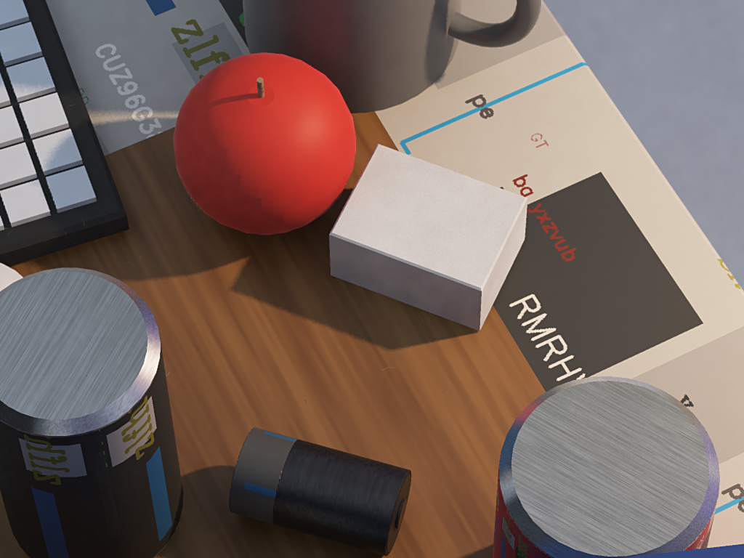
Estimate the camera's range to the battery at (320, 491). 98.8 cm
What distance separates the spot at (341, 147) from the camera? 104.8 cm
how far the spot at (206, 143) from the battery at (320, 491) 14.5 cm
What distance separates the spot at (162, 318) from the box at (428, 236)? 11.0 cm
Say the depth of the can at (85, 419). 90.3 cm
